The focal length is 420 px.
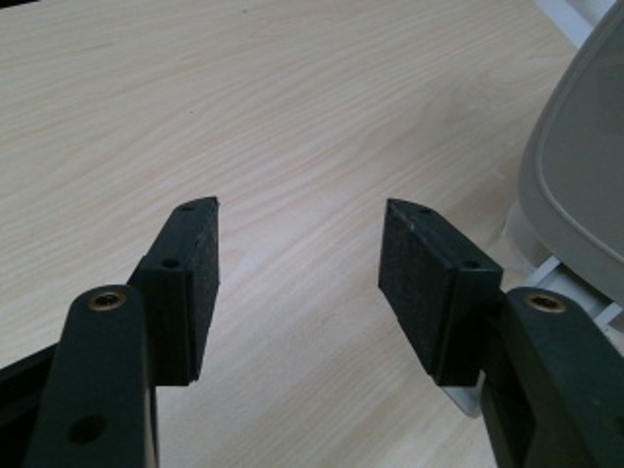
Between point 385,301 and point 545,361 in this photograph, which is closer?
point 545,361

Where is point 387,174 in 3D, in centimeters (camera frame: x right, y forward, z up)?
(5.0, 29.2, 4.0)

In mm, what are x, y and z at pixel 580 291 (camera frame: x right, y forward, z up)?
(75, 127, -16)

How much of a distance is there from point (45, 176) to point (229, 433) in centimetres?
19.1

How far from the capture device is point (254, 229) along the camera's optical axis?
0.24 metres

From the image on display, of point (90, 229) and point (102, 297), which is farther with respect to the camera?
point (90, 229)

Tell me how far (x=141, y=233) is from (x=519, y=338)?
0.21 metres

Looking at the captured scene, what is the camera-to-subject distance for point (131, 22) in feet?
1.24

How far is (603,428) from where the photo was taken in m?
0.05

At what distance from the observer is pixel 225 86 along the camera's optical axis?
332mm

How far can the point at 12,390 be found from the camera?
6.4cm

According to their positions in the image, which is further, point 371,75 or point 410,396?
point 371,75

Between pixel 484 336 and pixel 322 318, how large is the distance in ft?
0.45

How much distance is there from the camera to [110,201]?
0.24 m

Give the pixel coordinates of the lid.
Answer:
[619,176]

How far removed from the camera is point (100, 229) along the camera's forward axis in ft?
0.75

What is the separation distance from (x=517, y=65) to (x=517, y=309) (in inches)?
16.29

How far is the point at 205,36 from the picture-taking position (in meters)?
0.38
